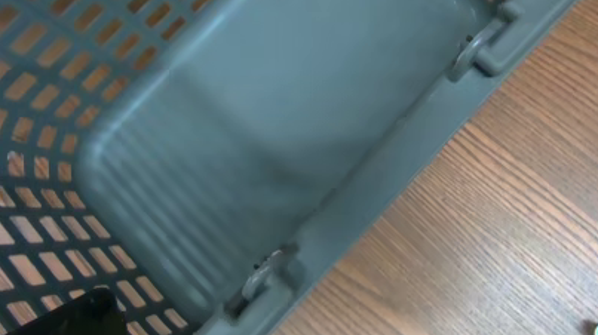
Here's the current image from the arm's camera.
<question>whats the distance gripper tips -> the grey basket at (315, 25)
Roughly is fine. Write numbers in words.</question>
<answer>thirty-eight centimetres</answer>
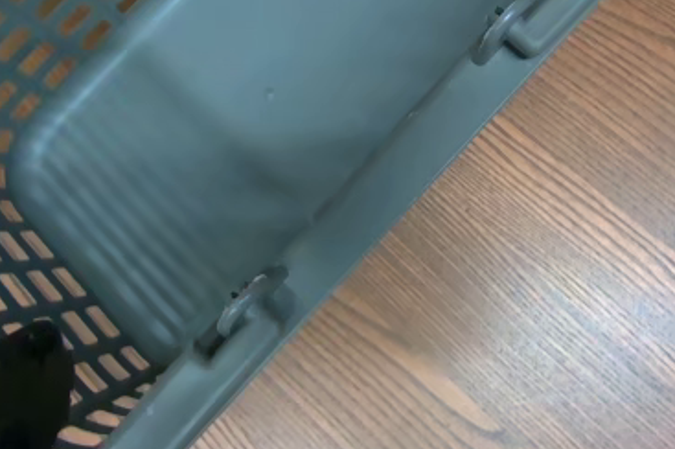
<question>whats the distance gripper tips -> the grey basket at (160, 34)
Roughly is fine. Write numbers in words.</question>
<answer>forty centimetres</answer>
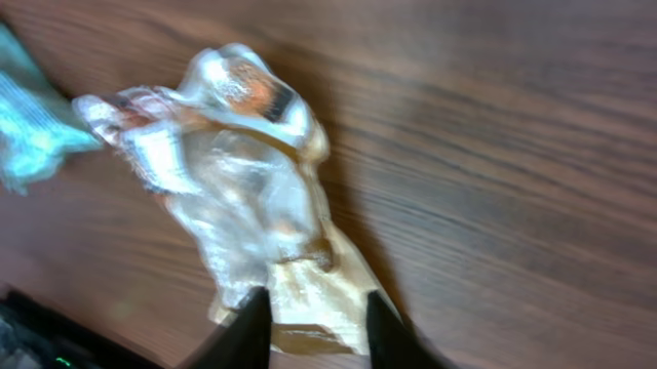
<question>whats the distance gripper tips -> the teal packet
Roughly is fine. Write numbers in words.</question>
<answer>twenty-three centimetres</answer>
